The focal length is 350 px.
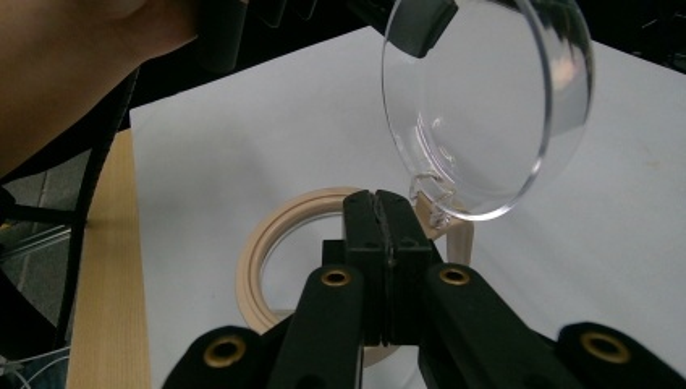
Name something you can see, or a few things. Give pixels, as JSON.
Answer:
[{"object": "transparent disc", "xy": [486, 104]}, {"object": "beige ring", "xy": [271, 243]}]

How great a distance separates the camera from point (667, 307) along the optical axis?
0.647 feet

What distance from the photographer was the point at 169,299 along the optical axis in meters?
0.247

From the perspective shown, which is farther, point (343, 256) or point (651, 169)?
point (651, 169)

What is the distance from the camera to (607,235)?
9.07 inches

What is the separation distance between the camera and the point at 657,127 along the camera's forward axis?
0.288 meters

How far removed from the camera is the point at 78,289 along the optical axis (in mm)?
279

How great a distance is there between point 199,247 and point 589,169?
30.8 cm

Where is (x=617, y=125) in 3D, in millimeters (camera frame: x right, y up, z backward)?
(233, 58, -296)

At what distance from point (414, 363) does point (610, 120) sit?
26.9 centimetres

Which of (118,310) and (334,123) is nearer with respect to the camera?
(118,310)

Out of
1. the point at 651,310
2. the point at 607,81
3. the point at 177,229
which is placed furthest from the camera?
the point at 607,81

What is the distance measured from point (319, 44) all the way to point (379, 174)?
10.17 inches

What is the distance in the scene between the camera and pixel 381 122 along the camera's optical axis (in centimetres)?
34.5

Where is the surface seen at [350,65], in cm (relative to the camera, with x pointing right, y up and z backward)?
(0.9, 15.4, -42.3)

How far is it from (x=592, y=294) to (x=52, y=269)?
1.353 meters

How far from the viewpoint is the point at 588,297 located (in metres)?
0.207

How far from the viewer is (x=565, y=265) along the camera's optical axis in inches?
8.74
